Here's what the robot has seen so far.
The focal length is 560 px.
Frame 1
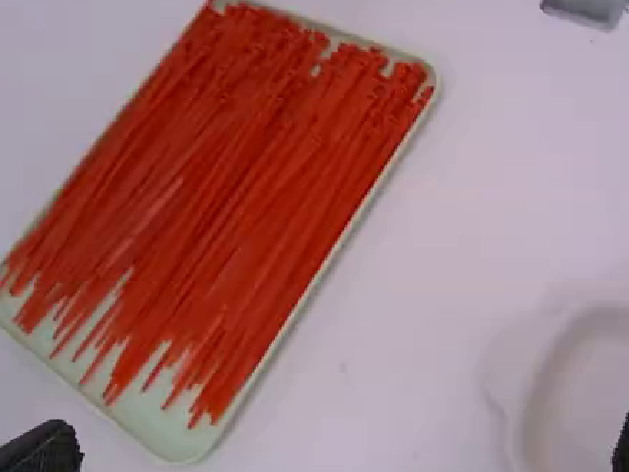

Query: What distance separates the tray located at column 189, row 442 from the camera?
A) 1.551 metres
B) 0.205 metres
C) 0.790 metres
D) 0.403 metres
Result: D
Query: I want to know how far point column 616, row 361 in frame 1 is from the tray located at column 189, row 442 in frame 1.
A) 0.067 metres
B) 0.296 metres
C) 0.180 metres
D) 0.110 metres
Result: B
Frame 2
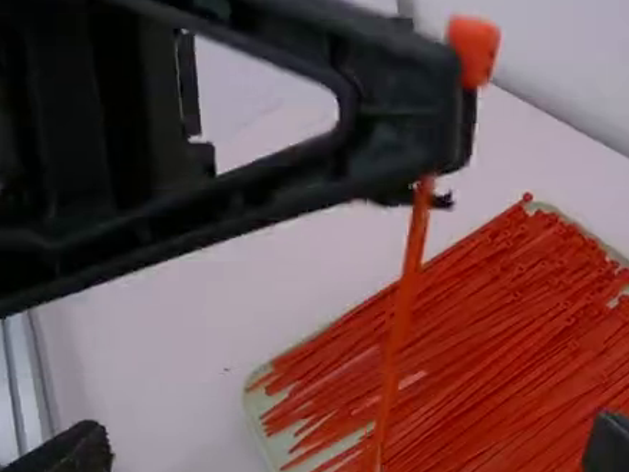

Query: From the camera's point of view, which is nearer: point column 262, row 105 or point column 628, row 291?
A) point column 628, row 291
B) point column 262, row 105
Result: A
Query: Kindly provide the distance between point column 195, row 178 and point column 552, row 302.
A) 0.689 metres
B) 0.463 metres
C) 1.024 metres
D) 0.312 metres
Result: B
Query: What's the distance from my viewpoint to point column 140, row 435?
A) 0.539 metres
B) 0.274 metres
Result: A
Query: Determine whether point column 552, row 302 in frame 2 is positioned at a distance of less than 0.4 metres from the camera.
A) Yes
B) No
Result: B
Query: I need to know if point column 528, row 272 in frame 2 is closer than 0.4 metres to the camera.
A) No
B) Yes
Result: A
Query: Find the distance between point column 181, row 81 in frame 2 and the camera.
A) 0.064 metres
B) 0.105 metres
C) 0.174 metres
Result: B
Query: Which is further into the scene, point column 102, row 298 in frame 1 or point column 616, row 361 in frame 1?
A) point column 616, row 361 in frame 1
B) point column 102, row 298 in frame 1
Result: B
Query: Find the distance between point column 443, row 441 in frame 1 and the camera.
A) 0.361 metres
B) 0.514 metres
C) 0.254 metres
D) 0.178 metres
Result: A
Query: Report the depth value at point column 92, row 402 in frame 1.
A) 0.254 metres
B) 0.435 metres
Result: B
